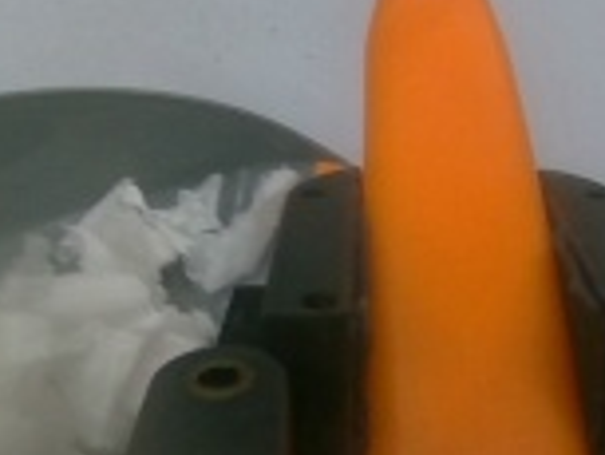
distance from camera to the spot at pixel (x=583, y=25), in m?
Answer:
Maybe 0.260 metres.
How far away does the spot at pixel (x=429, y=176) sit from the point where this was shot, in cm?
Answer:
I'd estimate 10.6 centimetres.
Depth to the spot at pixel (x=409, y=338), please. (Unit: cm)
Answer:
Its depth is about 8.7 centimetres.
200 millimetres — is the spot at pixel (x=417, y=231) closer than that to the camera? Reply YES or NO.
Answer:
YES
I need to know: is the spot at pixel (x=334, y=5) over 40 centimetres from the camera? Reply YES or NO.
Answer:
NO
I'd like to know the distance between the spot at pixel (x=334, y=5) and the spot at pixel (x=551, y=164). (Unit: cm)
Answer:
About 9.8 centimetres apart.
